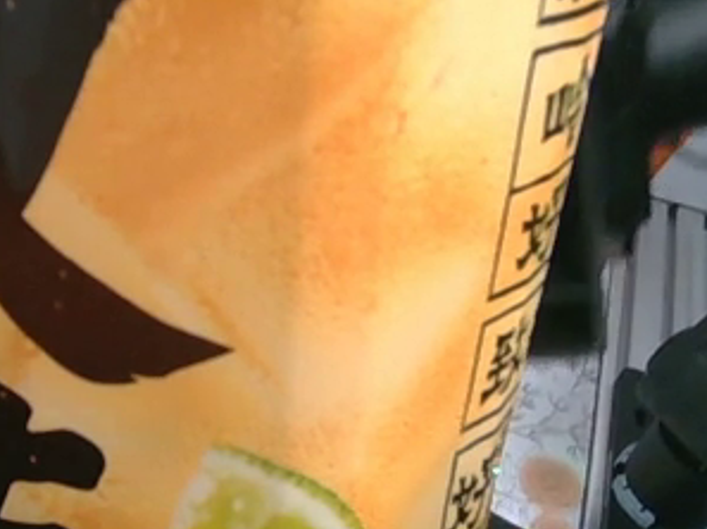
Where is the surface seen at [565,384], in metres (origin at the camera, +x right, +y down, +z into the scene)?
(0.143, 0.084, 0.672)

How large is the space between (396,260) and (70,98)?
2.0 centimetres

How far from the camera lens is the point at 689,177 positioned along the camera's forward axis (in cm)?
83.2

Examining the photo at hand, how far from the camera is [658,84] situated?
26.3 cm

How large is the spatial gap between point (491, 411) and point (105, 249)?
0.032 meters

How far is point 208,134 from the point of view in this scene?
4.7 centimetres

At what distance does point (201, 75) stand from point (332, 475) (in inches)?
1.03

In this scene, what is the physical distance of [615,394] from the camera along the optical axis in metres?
0.669

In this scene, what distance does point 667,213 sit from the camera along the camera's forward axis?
838 mm

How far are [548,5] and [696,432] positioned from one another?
50.5cm

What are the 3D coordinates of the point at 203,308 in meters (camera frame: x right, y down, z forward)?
(-0.008, 0.002, 0.051)

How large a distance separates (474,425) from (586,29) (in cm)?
2.7

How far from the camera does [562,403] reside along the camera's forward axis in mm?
659

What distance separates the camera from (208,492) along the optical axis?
0.056m

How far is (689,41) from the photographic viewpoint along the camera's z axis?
0.262m

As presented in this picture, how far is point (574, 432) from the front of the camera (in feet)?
2.105

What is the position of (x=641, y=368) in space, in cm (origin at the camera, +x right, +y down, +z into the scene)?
(20.0, 7.5, 69.9)
